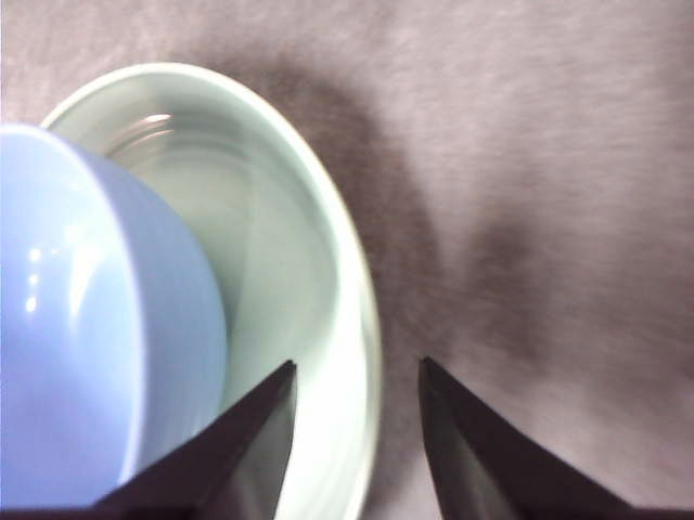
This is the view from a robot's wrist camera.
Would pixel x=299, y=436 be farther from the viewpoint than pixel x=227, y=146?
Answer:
No.
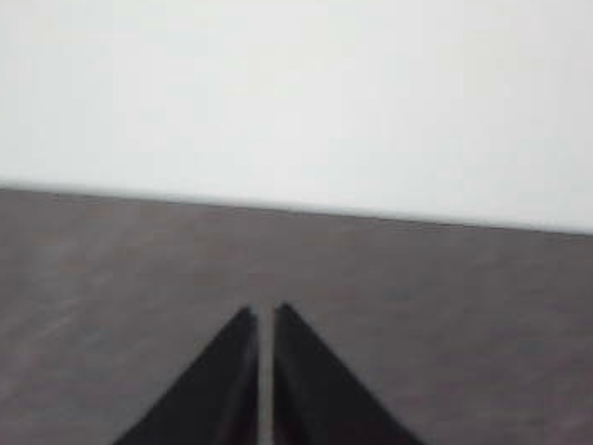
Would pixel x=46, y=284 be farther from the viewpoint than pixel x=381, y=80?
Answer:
No.
